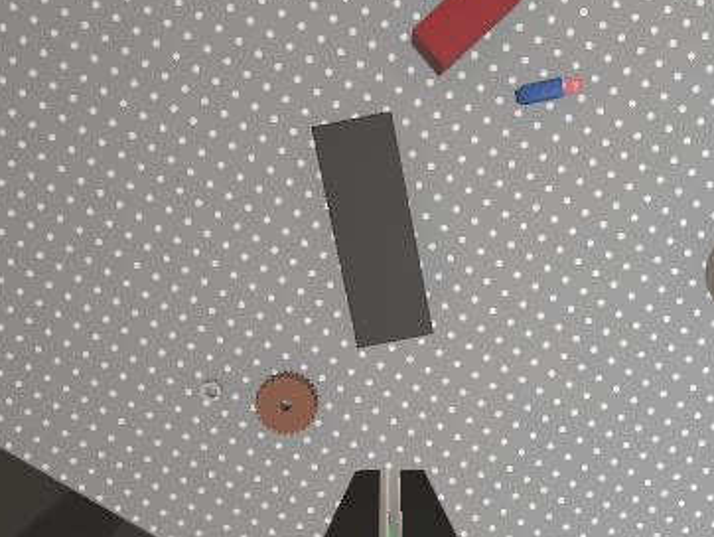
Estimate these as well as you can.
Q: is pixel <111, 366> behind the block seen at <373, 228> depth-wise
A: yes
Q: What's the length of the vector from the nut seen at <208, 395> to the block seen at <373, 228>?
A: 21.7 cm
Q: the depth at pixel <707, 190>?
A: 50.3 cm
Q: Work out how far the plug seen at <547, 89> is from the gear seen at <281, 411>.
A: 32.9 cm
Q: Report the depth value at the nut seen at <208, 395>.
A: 54.0 cm
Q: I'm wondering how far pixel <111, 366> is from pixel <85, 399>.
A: 3.8 cm
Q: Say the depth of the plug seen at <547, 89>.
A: 48.7 cm
